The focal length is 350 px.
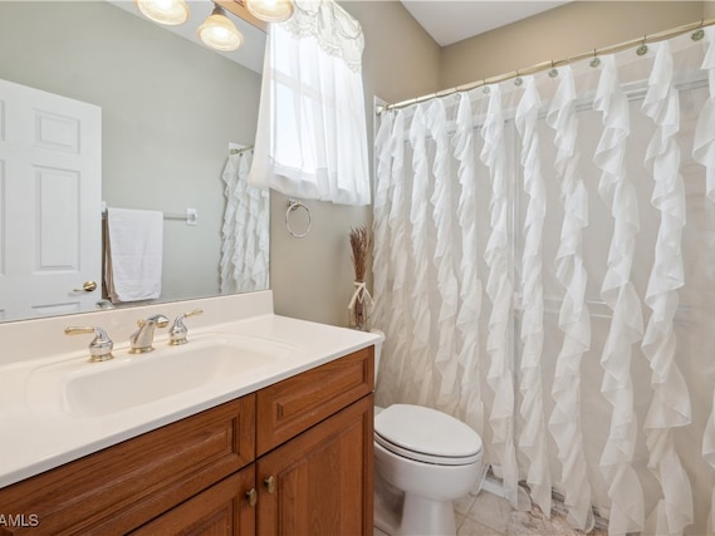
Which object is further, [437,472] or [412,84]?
[412,84]

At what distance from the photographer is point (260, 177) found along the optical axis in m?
1.26

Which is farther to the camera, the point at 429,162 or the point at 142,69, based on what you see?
the point at 429,162

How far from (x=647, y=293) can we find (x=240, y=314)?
151cm

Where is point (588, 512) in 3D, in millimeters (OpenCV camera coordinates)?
(986, 1046, 1512)

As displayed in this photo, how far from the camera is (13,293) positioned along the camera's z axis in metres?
0.85

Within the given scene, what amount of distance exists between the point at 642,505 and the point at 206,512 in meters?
1.65

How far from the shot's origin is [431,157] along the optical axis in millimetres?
1829

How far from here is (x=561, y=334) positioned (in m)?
1.62

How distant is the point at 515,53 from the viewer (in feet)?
7.93

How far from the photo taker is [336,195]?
1520mm

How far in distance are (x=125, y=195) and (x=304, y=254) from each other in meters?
0.74

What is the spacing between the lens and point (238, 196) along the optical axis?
1312 mm

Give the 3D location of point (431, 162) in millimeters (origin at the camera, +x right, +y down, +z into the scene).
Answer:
(383, -548, 1830)

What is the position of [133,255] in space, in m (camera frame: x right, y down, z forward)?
(-0.68, -0.04, 1.06)

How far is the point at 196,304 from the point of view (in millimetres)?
1188

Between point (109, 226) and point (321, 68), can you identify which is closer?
point (109, 226)

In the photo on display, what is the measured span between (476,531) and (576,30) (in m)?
2.86

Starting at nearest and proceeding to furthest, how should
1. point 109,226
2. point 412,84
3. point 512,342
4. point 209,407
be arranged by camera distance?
point 209,407 < point 109,226 < point 512,342 < point 412,84

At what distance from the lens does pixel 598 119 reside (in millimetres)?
1521

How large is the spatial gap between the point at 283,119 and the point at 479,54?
197cm

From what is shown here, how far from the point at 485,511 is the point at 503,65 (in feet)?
8.93

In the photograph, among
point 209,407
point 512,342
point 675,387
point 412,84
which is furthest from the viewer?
point 412,84
